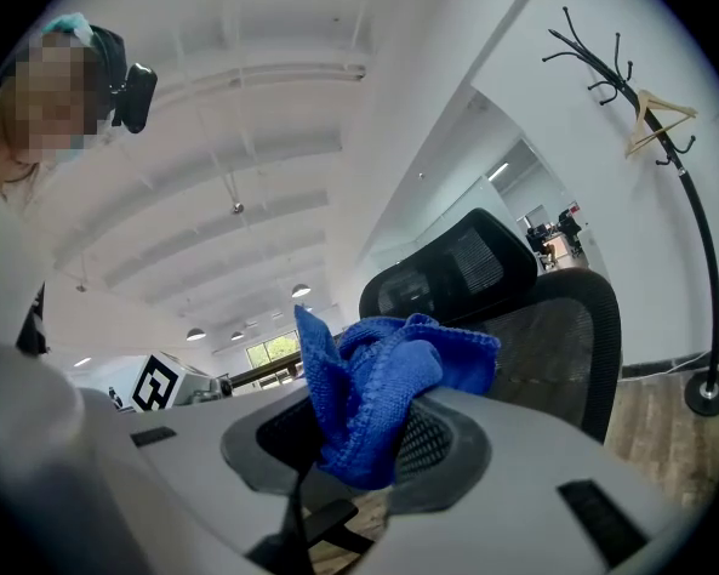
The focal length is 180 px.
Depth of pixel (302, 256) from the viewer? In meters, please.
5.193 meters
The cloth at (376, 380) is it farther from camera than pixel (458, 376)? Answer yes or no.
no
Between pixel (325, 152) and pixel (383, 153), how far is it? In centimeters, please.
114.2 centimeters
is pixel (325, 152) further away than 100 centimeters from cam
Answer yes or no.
yes
